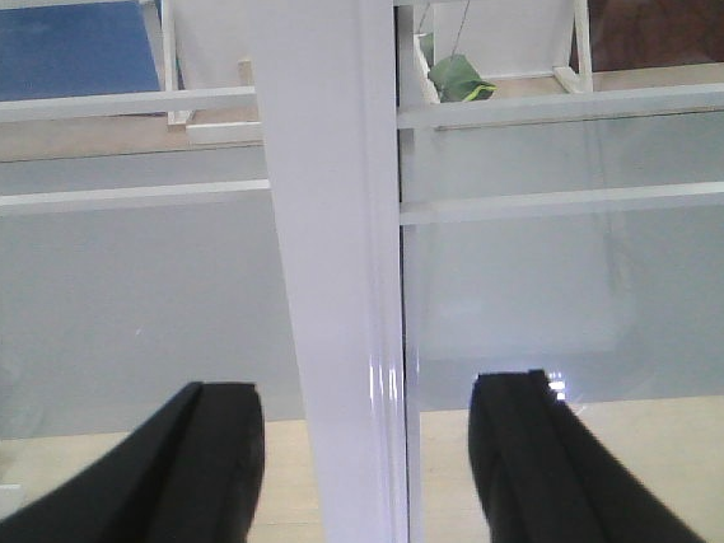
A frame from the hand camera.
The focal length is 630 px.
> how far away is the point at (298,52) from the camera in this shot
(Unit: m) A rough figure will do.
Around 0.33 metres.
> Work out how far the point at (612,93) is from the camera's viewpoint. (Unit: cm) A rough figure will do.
Around 38 centimetres.
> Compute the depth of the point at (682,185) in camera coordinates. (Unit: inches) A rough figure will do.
Around 15 inches.
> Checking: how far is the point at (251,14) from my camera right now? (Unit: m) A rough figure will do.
Around 0.32 metres.
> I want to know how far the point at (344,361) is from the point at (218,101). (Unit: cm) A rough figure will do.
Around 20 centimetres.
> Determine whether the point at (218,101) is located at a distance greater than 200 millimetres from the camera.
Yep.
